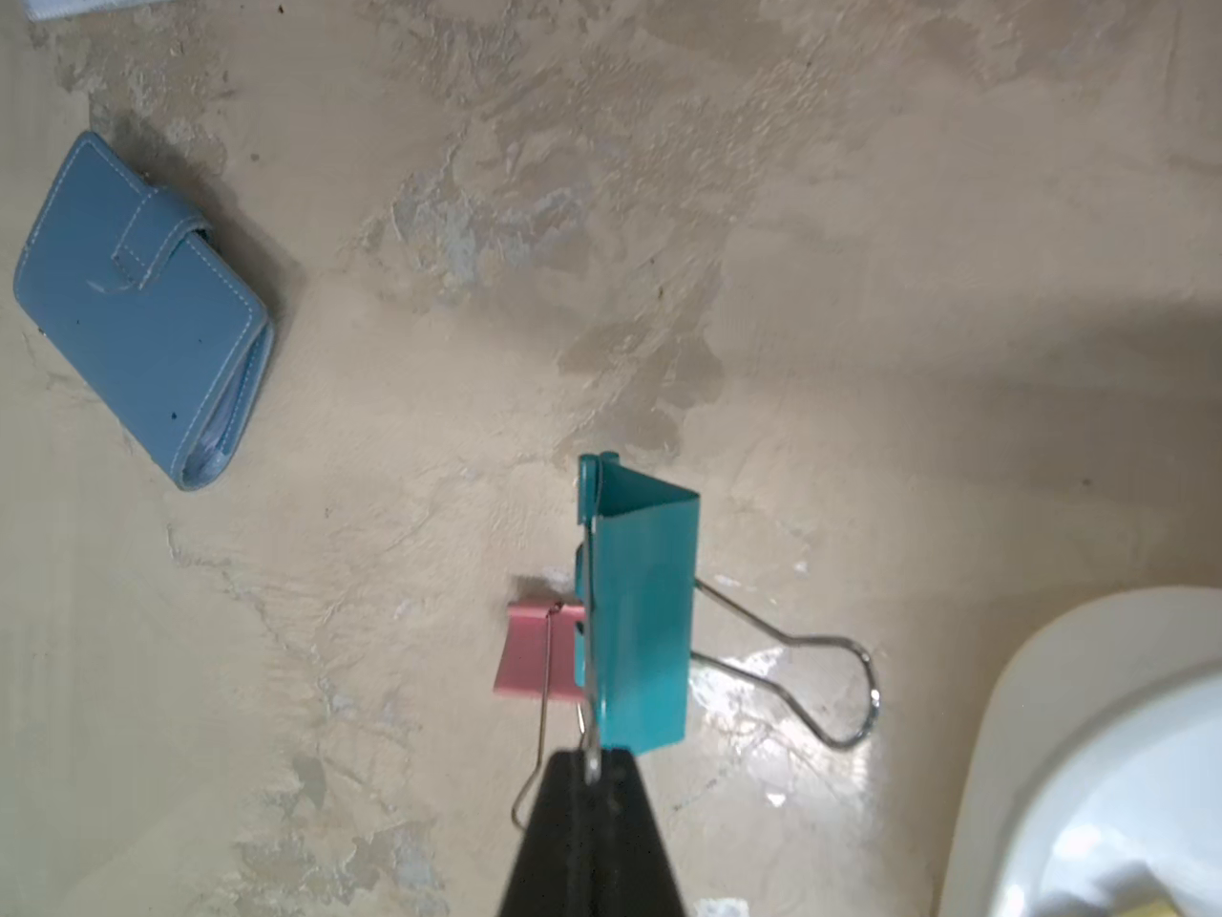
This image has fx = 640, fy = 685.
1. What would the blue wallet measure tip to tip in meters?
roughly 0.100 metres
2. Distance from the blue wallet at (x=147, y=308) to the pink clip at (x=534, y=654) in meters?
roughly 0.165 metres
